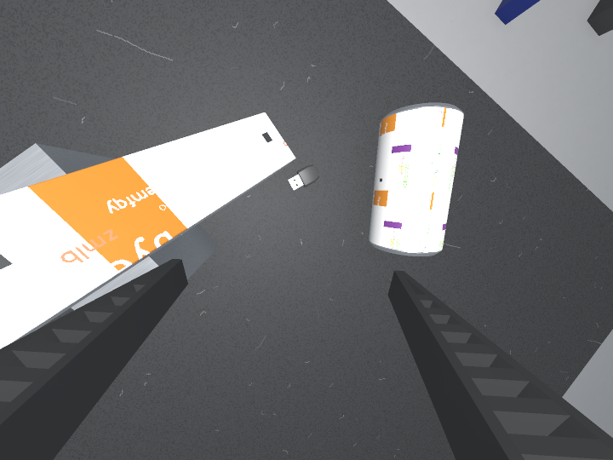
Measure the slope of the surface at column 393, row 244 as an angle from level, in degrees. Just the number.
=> 48
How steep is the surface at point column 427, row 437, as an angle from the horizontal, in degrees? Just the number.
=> 0
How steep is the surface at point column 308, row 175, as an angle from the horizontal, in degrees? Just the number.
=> 2
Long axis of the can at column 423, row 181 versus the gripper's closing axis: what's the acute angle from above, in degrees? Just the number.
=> 90
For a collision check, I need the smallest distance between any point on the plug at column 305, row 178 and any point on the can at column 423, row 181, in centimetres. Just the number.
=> 5.4
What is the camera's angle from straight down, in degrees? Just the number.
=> 14
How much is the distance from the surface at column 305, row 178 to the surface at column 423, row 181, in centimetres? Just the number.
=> 10.3
